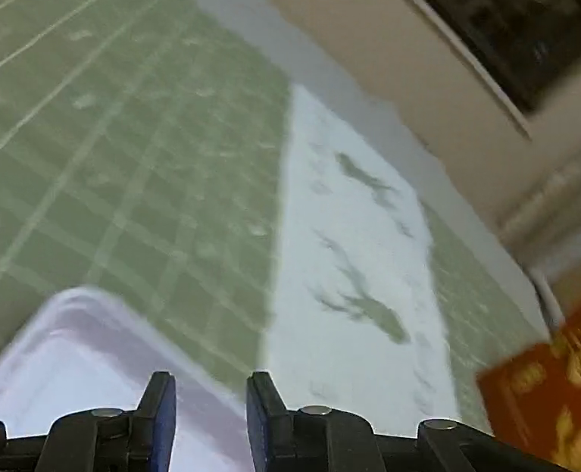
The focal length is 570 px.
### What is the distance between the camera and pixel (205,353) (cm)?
Roughly 38.0 cm.

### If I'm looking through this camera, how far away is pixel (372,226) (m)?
0.759 m or so.

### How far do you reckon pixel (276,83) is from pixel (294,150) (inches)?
That's roughly 6.6 in.

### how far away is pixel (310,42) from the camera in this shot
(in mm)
Close to 1211 mm.

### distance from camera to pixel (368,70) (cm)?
About 208.8 cm from the camera.

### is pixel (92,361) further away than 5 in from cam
yes

